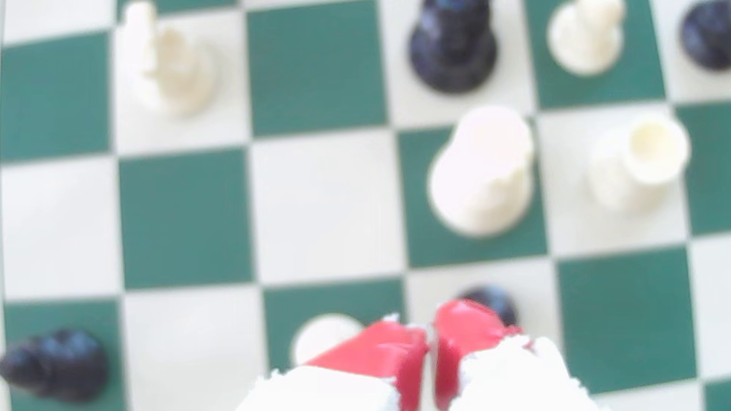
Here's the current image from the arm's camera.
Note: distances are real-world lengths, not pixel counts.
The estimated distance from the spot at (76,46) to the spot at (140,396) is 4.0 inches.
The estimated distance from the spot at (206,148) to the spot at (216,375) is 2.4 inches.
The estimated distance from the spot at (437,137) to the spot at (707,345) is 3.6 inches.
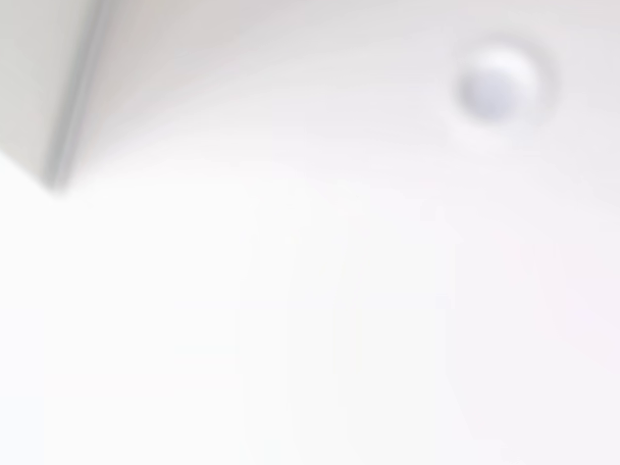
The estimated distance from the spot at (607,270) to the spot at (446,401) is 4.3 inches.
The estimated distance from the spot at (493,270) to the spot at (103,445) is 9.5 inches.
The estimated distance from the spot at (10,292) to the spot at (195,56) is 7.0 inches.
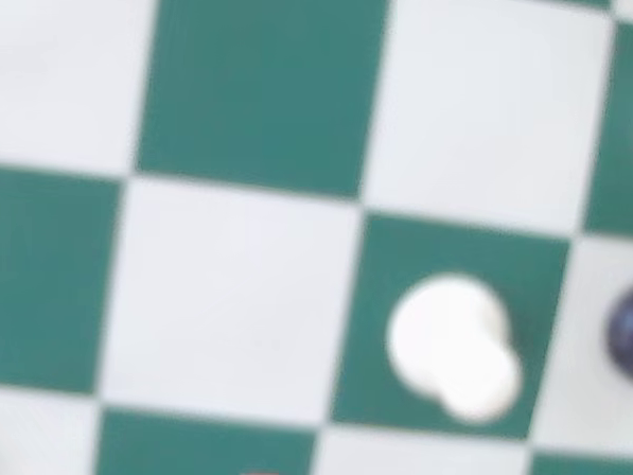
The estimated distance from the spot at (552,367) to the spot at (352,425) is 1.4 inches.
The estimated distance from the spot at (618,122) to the spot at (419,465) is 2.7 inches.
The estimated distance from the spot at (92,432) to the spot at (353,11) is 3.2 inches.
